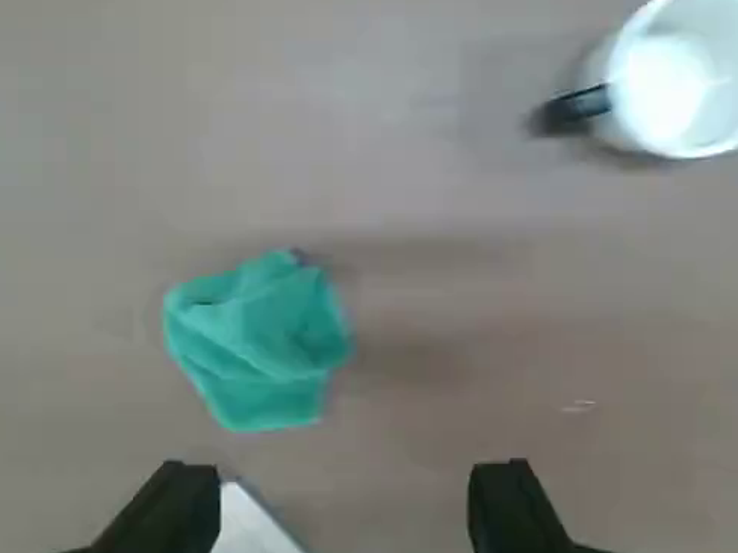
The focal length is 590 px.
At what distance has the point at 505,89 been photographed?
40.8 centimetres

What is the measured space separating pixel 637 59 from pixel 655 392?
24.7 cm

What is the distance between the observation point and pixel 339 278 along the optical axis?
442 millimetres

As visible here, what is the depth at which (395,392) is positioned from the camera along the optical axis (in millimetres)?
458

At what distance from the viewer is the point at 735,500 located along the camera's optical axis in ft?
1.513

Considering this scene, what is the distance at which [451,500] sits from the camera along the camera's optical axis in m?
0.475

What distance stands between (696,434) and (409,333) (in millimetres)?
243

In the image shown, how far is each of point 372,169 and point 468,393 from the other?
0.614ft

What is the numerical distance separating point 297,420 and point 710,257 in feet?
1.101

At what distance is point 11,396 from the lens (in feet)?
1.569

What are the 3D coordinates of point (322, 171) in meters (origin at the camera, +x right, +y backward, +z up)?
(-0.033, -0.427, 0.076)

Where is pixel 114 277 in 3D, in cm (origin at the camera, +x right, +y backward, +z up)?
(-19.5, -45.2, -0.1)

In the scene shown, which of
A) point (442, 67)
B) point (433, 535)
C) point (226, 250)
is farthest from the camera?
point (433, 535)

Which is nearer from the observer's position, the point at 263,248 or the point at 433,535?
the point at 263,248

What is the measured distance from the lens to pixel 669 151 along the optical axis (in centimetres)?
33.5

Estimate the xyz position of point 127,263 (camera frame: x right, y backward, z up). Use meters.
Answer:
(-0.183, -0.449, 0.010)

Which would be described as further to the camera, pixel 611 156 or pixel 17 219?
pixel 17 219

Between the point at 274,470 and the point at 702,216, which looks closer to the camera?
the point at 702,216

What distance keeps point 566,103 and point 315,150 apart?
174 millimetres

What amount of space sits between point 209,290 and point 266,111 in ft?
0.450

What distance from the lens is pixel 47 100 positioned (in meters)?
0.428

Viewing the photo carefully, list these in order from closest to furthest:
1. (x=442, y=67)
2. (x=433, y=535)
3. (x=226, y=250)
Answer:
(x=442, y=67) < (x=226, y=250) < (x=433, y=535)

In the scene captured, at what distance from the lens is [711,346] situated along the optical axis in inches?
17.18
